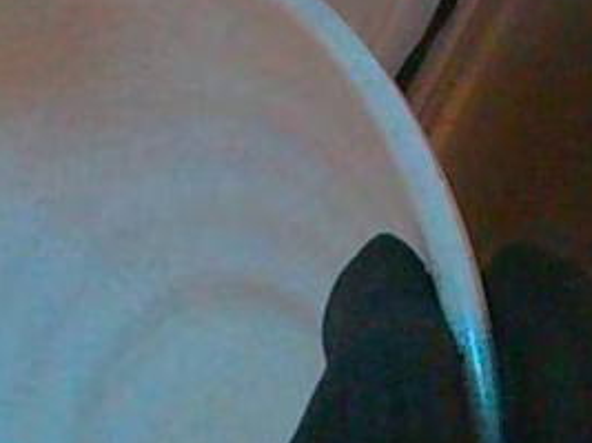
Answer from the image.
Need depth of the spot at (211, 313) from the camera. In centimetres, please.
approximately 15.6 cm
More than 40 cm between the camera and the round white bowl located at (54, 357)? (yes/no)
no
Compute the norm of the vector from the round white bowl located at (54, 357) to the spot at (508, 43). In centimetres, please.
approximately 34.4 cm
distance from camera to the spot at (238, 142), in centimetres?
approximately 14.0 cm
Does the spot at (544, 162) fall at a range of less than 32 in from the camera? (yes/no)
yes
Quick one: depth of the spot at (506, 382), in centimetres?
approximately 7.4 cm
